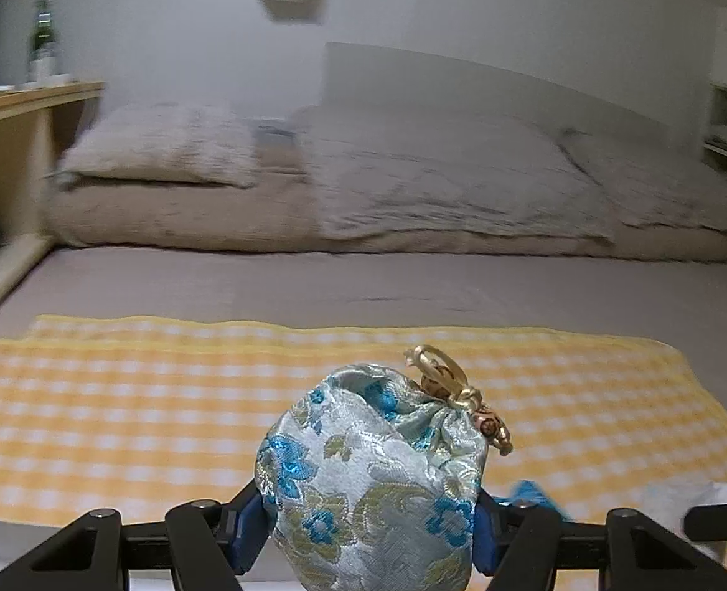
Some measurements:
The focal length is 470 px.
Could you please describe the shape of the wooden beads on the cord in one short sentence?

The beads are rounded.

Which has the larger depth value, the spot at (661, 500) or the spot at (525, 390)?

the spot at (525, 390)

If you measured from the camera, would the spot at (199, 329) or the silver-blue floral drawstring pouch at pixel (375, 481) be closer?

the silver-blue floral drawstring pouch at pixel (375, 481)

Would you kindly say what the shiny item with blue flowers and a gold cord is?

A drawstring pouch

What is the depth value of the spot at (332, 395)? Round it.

13 cm

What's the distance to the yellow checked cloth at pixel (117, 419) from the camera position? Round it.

40 cm

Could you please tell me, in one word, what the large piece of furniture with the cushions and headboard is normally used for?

Sleeping

